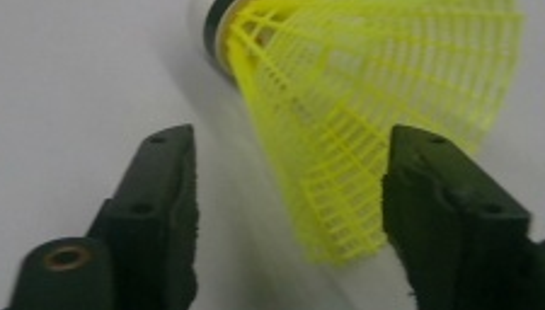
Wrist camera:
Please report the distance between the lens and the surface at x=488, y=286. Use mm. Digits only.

73

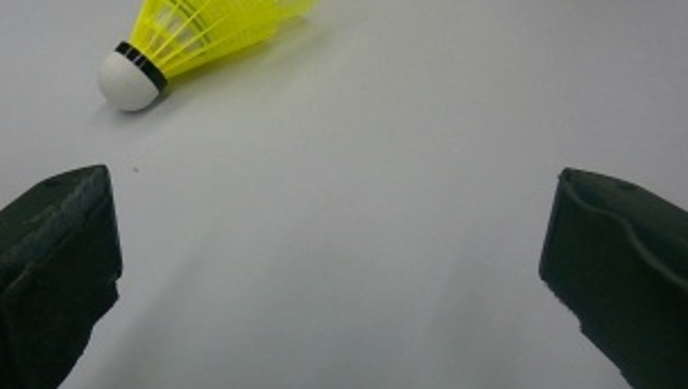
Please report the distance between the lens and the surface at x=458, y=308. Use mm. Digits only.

144

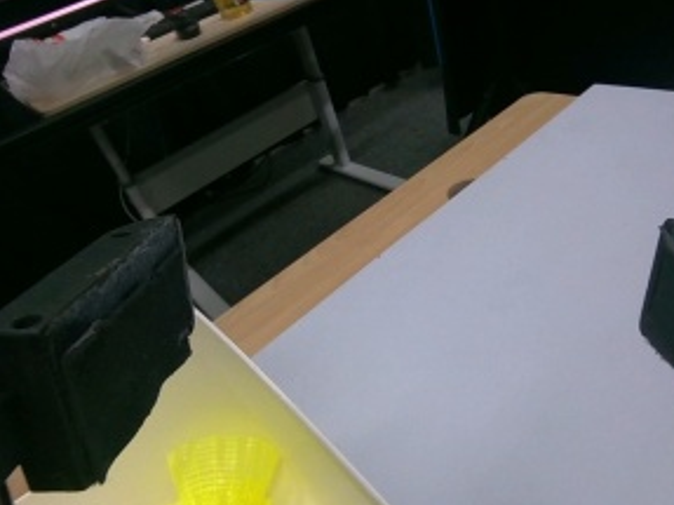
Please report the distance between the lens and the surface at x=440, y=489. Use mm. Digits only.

294

